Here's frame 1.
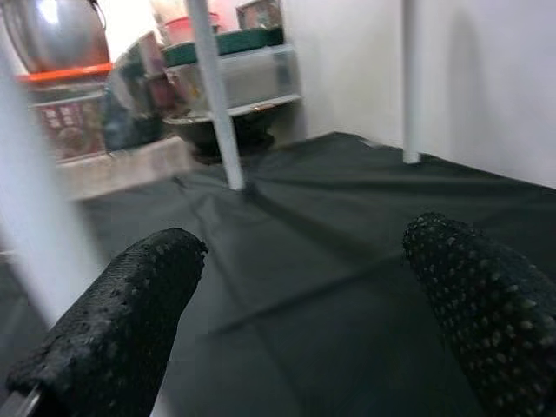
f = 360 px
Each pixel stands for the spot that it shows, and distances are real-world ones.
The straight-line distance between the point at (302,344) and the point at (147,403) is 9.9 inches.
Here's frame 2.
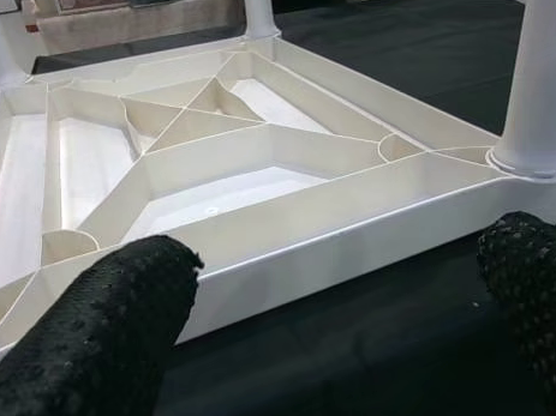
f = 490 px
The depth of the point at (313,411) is 8.3 inches.
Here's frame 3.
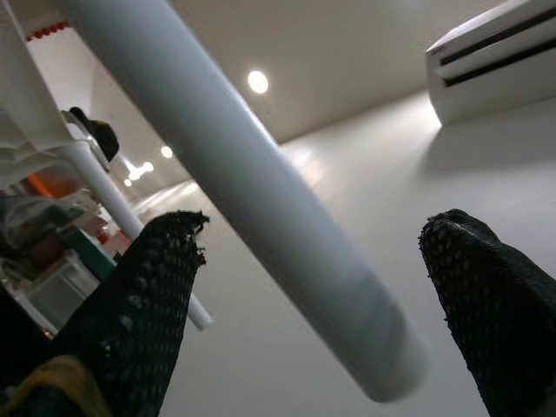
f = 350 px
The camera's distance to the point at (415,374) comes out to 3.6 inches.
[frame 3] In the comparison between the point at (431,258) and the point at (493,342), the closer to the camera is the point at (493,342).
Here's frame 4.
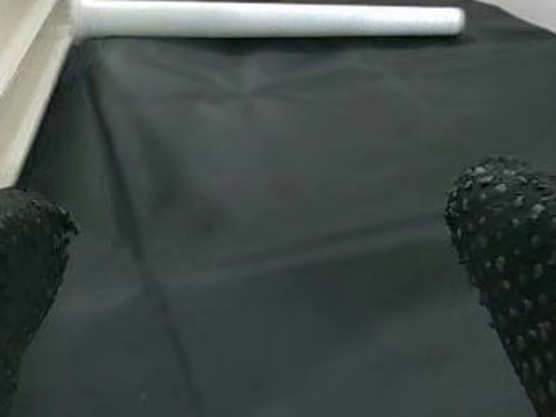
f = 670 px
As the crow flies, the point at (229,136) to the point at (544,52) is 14.0 inches.
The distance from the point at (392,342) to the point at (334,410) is 1.9 inches.
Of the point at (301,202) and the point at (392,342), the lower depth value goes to the point at (392,342).
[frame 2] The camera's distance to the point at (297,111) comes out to 20.3 inches.
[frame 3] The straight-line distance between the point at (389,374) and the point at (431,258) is 1.3 inches.
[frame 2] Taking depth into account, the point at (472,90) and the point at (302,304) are 14.5 inches apart.
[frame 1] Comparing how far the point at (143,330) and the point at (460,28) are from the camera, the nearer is the point at (143,330).
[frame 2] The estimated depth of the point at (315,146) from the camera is 15.0 inches.
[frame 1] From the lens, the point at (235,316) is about 13.8 inches away.
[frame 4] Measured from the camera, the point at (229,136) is 18.4 inches away.
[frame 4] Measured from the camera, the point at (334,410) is 10.5 inches away.
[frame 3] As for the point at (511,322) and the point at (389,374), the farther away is the point at (389,374).
